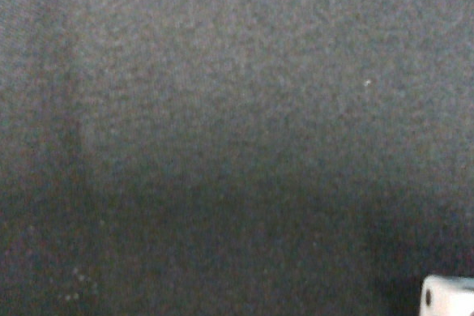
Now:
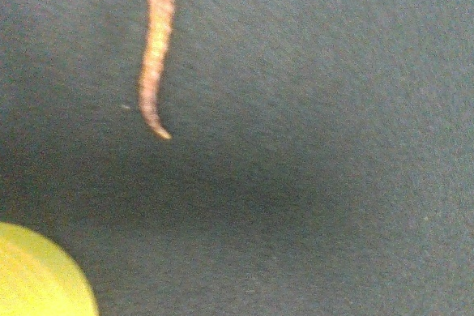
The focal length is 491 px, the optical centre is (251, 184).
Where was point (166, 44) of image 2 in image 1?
out of view
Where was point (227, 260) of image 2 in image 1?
[12, 248]
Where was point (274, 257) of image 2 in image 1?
[99, 221]
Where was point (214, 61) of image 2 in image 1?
out of view
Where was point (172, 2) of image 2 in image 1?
out of view
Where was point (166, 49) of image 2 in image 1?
out of view
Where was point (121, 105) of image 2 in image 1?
out of view
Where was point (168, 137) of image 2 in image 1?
out of view
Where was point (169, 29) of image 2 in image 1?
out of view
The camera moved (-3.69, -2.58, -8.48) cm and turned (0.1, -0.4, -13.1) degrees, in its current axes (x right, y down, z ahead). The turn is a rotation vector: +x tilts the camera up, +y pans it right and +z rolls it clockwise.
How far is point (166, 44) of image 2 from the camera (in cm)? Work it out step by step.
In image 1: out of view, so can't triangulate
Depth ~ 17.7 cm
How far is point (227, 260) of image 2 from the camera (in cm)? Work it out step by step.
In image 1: (12, 248)
Lens distortion: small
With the camera's turn undone = (12, 248) rotated by (-0.1, 0.4, 13.1) degrees = (8, 193)
Parallax in x = 8 - 227 = -219 px
Pixels from centre = 8 - 251 = -243 px
Depth = (focal length * move right - pixels from centre * move ahead) / parallax = (491 * (-3.69) - (-243) * (-8.48)) / (-219) = (-1811.79 - 2060.64) / (-219) = -3872.43 / (-219) = 17.7 cm
